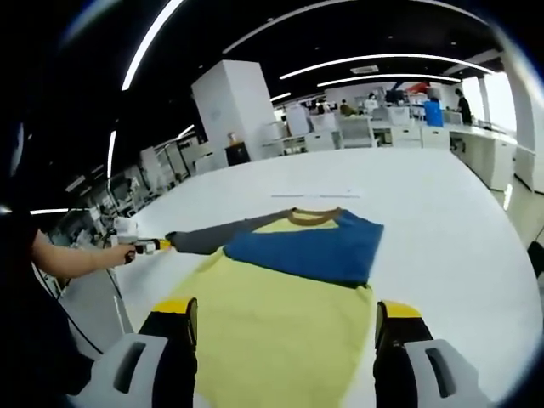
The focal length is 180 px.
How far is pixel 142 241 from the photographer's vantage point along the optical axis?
39.8 centimetres

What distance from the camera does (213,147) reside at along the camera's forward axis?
3176 mm

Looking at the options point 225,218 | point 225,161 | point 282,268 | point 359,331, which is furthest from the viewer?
point 225,161

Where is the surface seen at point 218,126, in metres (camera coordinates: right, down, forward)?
(-1.154, -1.676, 2.852)

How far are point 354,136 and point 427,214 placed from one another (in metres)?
2.06

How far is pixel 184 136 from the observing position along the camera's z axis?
4.52 m

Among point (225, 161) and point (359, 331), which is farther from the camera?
point (225, 161)

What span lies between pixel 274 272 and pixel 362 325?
0.17 metres

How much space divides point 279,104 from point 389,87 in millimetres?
3741

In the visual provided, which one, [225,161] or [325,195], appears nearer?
[325,195]

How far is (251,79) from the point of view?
2637 mm

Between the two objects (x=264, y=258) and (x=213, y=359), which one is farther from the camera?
(x=264, y=258)

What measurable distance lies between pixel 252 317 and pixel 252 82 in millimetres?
3667

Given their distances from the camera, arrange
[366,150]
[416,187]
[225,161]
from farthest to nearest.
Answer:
[225,161]
[366,150]
[416,187]

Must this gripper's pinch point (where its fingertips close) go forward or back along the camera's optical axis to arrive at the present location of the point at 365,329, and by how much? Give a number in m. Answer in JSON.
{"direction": "forward", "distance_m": 0.040}

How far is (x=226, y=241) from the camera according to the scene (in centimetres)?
42.6

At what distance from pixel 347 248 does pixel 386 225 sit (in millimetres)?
105

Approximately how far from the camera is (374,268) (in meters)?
0.24

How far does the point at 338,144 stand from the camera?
7.017 ft

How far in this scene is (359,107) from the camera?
459.9 cm

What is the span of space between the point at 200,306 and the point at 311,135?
238.9 centimetres

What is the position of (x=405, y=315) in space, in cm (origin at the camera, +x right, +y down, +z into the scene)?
(6.7, 5.3, 7.1)

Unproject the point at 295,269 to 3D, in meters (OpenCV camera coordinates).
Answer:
(0.022, 0.085, 0.286)

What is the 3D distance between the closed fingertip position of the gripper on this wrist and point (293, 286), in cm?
14.2

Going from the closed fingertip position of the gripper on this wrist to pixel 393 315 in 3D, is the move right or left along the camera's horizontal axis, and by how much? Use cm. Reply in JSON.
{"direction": "right", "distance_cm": 4.9}

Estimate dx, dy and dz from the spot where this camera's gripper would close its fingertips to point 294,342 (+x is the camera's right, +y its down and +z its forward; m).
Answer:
(0.004, 0.098, 0.056)

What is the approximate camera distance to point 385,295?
0.641ft
